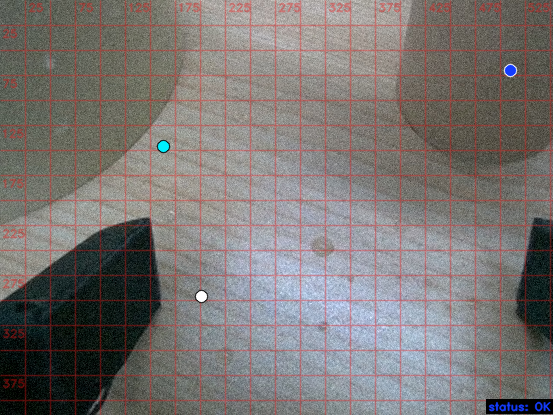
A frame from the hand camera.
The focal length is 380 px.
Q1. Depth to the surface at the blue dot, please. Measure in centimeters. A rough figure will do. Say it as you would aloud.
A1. eight centimetres

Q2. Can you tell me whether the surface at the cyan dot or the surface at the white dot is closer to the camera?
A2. the surface at the white dot

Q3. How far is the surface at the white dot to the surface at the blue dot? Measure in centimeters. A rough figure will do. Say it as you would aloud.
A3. nine centimetres

